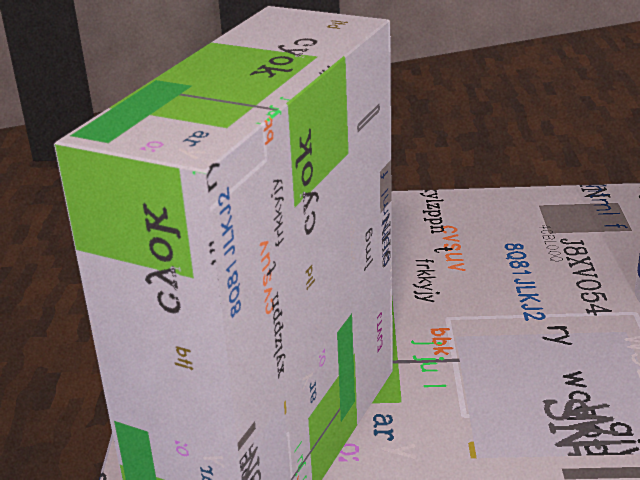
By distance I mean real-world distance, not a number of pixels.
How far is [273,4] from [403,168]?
19.96 inches

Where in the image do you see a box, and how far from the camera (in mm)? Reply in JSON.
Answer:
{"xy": [241, 249], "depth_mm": 366}

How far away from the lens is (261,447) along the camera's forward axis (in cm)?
41.7

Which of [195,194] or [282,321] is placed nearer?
[195,194]

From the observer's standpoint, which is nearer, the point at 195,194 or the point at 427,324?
the point at 195,194

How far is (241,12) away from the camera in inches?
93.94

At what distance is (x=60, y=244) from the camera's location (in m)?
2.080

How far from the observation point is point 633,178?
2218 mm

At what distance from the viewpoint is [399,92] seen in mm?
2694

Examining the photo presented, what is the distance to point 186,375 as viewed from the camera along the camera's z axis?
0.388 m

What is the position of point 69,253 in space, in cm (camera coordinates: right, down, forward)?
(-51.9, 2.8, 204.8)

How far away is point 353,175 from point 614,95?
2.321 metres

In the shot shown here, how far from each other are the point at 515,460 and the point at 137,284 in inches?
8.99

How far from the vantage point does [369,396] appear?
20.98 inches

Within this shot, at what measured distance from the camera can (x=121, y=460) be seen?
43.6cm

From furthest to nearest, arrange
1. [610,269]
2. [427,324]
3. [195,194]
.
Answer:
[610,269], [427,324], [195,194]

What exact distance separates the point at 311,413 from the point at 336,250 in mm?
78

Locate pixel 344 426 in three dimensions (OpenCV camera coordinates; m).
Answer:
(0.013, 0.095, 0.506)
